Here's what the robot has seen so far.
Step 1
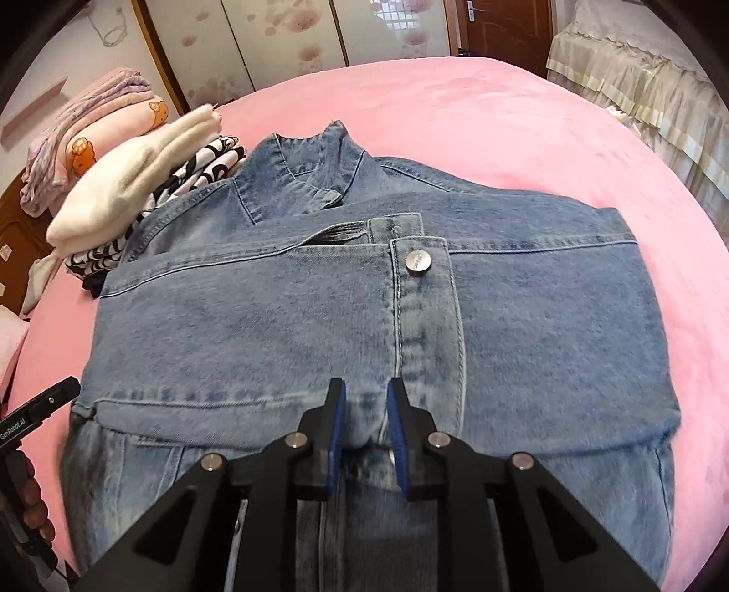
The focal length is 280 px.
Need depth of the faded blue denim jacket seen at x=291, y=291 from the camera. 18.7 cm
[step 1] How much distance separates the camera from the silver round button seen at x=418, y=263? 17.4 cm
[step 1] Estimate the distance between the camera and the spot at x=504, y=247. 17.6 cm
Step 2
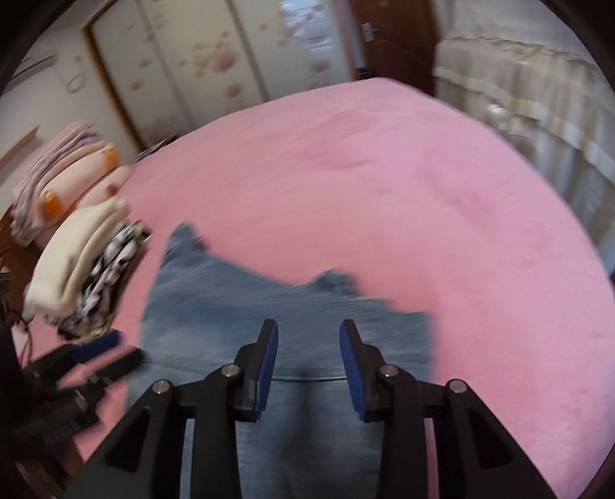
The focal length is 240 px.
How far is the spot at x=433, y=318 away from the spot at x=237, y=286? 17.7 cm
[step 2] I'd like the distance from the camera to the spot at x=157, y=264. 34.0 cm
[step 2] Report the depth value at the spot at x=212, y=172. 52.4 cm
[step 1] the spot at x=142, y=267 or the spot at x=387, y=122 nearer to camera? The spot at x=142, y=267
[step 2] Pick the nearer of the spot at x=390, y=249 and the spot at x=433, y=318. The spot at x=433, y=318
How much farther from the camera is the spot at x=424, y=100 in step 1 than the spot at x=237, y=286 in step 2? 18.5 cm
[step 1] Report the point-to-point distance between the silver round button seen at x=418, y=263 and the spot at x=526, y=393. 10.3 cm
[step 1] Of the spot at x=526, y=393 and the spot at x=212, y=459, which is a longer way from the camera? The spot at x=526, y=393
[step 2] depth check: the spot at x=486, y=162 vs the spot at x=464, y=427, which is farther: The spot at x=486, y=162
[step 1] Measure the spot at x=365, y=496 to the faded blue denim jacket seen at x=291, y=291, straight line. 13.7 cm
